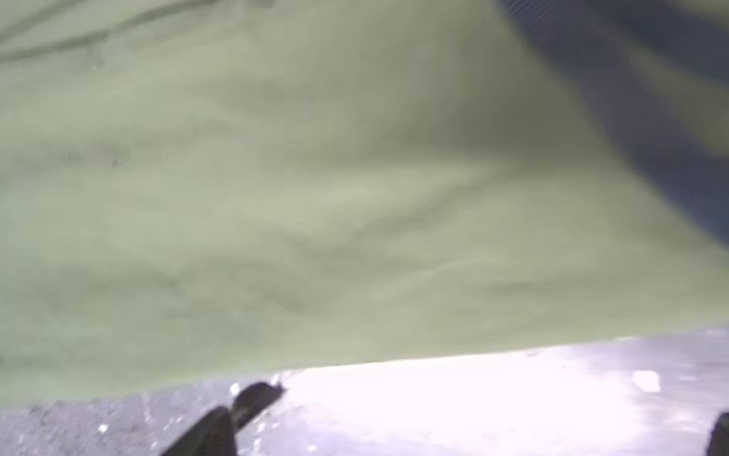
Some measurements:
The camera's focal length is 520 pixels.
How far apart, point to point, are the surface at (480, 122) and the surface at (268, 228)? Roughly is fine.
84 mm.
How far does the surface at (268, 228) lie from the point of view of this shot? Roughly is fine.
197 mm.
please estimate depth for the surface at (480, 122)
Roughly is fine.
158 mm.
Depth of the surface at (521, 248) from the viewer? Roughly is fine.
163 mm.
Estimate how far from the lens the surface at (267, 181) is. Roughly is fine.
192 mm.
